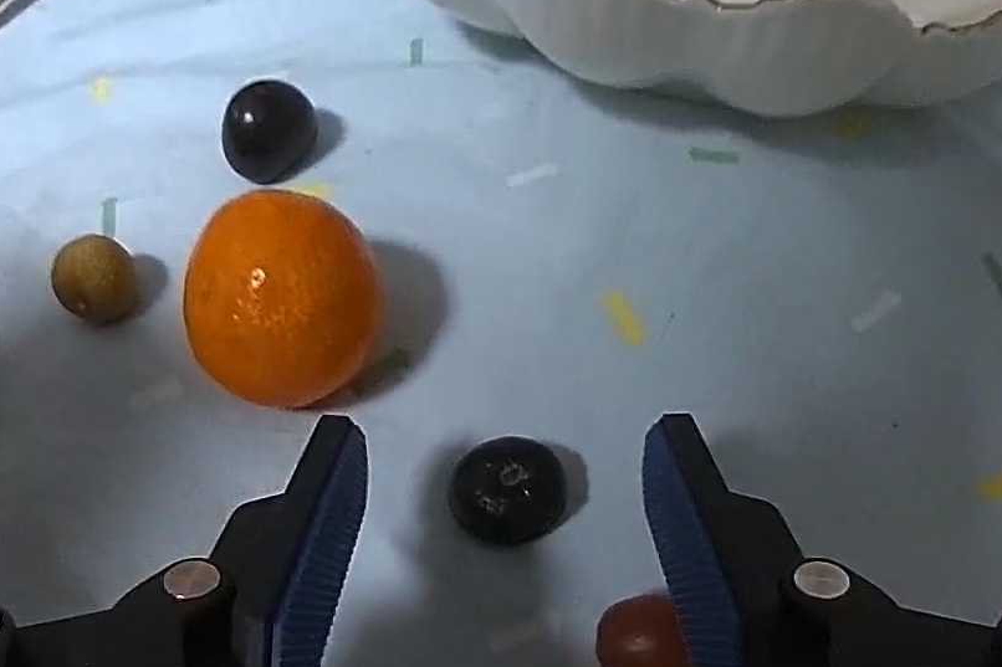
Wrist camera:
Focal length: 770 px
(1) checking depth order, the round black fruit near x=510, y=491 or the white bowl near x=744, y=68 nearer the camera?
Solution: the round black fruit
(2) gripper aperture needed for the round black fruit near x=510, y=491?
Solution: approximately 2.3 cm
